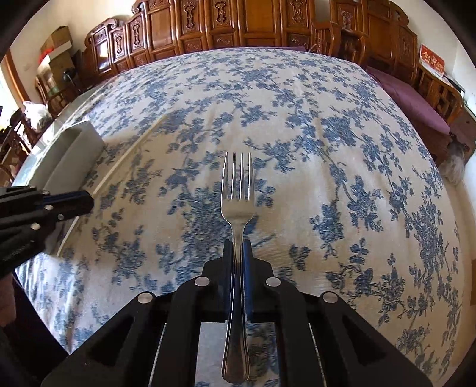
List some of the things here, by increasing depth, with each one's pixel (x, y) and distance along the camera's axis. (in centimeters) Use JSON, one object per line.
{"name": "blue floral tablecloth", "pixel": [352, 203], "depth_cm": 14.4}
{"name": "white chopstick", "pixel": [106, 180], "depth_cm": 19.2}

